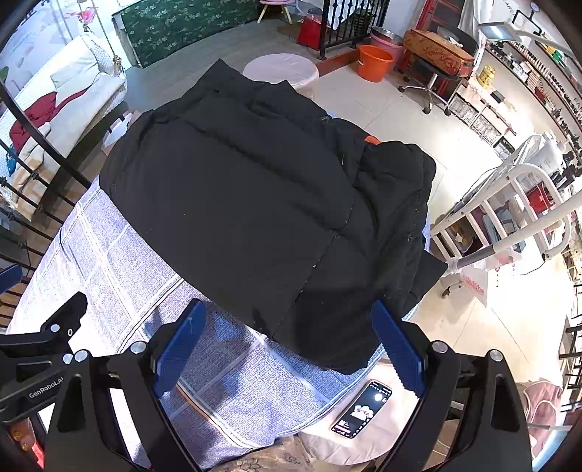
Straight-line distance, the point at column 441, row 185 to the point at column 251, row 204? ~1359 mm
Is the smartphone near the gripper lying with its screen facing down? No, its screen is facing up and is lit.
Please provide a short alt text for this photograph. A dark garment lies on a blue and white patterned cloth in a cluttered room, with black gripper fingers in the foreground.
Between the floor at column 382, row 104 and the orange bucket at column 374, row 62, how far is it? ~395 mm
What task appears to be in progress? Folding or arranging a piece of clothing.
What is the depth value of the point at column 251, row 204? ~214 mm
